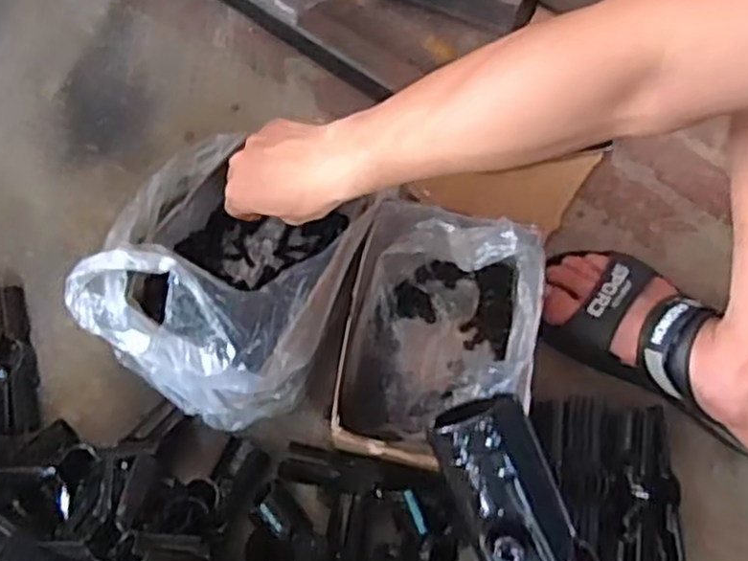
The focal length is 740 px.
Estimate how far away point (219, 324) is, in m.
0.570
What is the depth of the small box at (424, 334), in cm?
62.6
